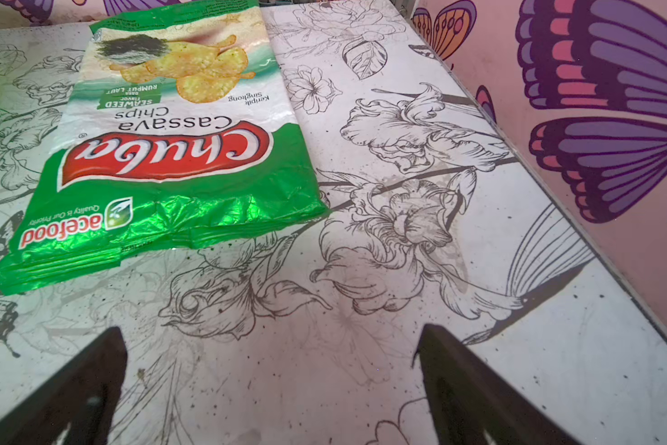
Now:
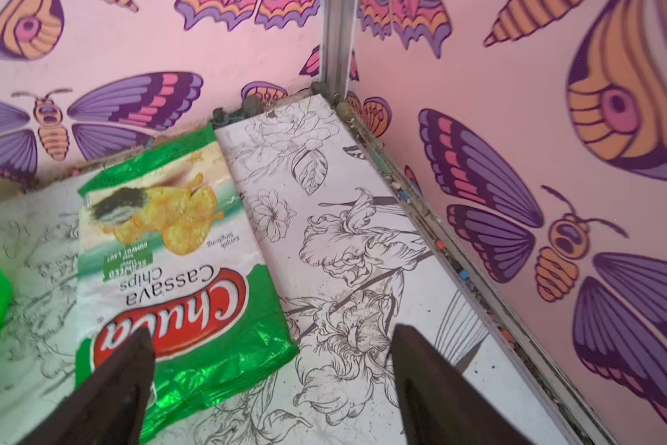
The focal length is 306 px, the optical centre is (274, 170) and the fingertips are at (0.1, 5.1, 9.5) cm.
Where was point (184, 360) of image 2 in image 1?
[177, 187]
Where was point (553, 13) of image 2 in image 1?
out of view
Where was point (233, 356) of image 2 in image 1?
[243, 197]
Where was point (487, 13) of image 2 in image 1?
out of view
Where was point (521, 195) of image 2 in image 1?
out of view
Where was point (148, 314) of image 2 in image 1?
[141, 140]
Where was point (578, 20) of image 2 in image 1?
out of view
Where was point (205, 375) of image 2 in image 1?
[201, 208]
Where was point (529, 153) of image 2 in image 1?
out of view
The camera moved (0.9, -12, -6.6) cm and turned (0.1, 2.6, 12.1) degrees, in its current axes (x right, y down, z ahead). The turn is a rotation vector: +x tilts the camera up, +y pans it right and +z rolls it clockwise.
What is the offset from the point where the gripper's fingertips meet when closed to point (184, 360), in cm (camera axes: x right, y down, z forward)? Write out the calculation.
In image 1: (177, 187)
Lens distortion: small, but non-square pixels can throw off triangulation
Estimated depth ≈ 25.0 cm
Right of the camera ≈ -7.4 cm
Down from the camera ≈ 14.5 cm
From the fingertips = (right, down, depth) − fingertips = (-7.4, 14.5, 25.0) − (0.1, 5.1, 9.5) = (-7.5, 9.4, 15.5) cm
Is that point where the fingertips would close? no
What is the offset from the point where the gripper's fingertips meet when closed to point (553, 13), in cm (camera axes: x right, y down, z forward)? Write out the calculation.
In image 1: out of view, so can't triangulate
Estimated depth ≈ 19.3 cm
Right of the camera ≈ 17.7 cm
Down from the camera ≈ -9.2 cm
From the fingertips = (right, down, depth) − fingertips = (17.7, -9.2, 19.3) − (0.1, 5.1, 9.5) = (17.6, -14.3, 9.8) cm
Is that point where the fingertips would close? no
